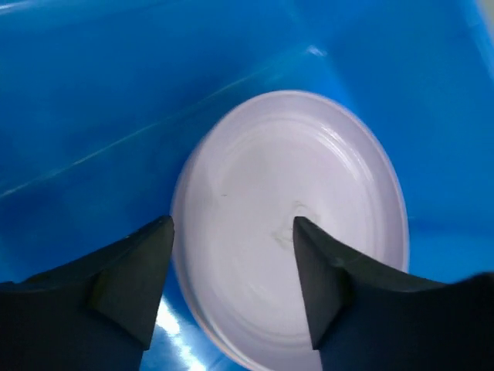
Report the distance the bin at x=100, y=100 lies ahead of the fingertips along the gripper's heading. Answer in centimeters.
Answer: 8.7 centimeters more.
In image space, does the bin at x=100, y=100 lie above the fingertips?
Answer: Yes.
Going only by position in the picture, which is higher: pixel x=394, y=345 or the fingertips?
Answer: In the picture, the fingertips appear higher than pixel x=394, y=345.
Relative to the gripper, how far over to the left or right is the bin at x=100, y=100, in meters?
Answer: Approximately 0.091 meters left.
